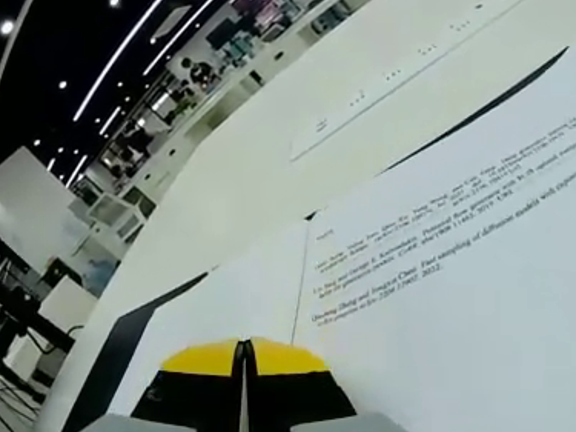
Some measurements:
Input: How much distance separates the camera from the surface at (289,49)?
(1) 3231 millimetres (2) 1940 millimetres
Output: (2)
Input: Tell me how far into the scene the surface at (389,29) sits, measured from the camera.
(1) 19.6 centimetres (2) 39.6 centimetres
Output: (2)
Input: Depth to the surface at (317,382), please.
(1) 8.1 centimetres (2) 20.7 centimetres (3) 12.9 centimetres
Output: (1)
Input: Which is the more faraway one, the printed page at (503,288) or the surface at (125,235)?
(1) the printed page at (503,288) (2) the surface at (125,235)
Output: (2)
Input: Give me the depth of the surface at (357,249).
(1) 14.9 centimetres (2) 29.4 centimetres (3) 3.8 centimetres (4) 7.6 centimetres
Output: (1)
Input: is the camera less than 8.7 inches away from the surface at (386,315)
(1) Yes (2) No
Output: (1)
